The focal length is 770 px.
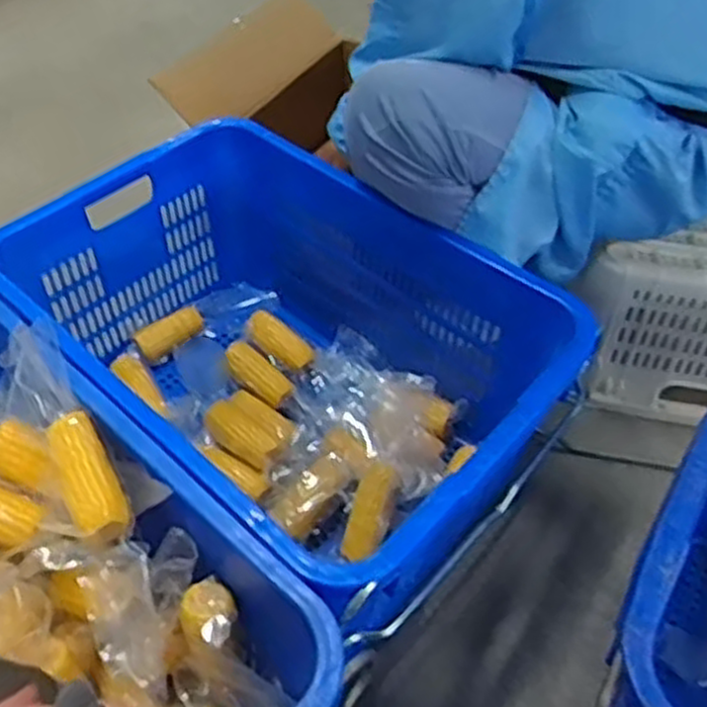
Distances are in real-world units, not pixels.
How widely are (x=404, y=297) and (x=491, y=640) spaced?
16.33 inches

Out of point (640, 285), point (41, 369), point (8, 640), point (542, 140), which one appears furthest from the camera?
point (640, 285)

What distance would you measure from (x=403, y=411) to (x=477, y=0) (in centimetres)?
50.5

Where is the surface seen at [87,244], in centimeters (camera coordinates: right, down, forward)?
(-34.8, -14.3, 98.0)

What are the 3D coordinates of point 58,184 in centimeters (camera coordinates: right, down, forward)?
(-60.3, -34.6, 151.5)

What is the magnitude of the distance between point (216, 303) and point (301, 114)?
0.570 metres

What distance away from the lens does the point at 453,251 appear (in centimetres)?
91.9

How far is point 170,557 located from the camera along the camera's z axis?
70.7 cm

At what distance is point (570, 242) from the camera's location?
0.963 meters

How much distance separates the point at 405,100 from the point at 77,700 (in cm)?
64.3

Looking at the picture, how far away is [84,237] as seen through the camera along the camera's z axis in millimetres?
971

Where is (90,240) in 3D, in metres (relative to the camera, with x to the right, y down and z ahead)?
(-0.345, -0.148, 0.980)

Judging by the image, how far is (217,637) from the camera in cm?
67.5

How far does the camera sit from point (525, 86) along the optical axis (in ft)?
2.856

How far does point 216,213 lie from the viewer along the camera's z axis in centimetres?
112.9

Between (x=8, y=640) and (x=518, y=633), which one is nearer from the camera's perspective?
(x=8, y=640)

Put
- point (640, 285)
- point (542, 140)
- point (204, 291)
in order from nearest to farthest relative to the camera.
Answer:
point (542, 140)
point (640, 285)
point (204, 291)

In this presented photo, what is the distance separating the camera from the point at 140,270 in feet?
3.515

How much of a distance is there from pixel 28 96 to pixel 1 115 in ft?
0.225

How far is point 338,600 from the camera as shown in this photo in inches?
24.73

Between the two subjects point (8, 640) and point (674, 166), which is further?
point (674, 166)

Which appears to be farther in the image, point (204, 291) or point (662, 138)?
point (204, 291)

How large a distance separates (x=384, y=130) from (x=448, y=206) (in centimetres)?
12.4
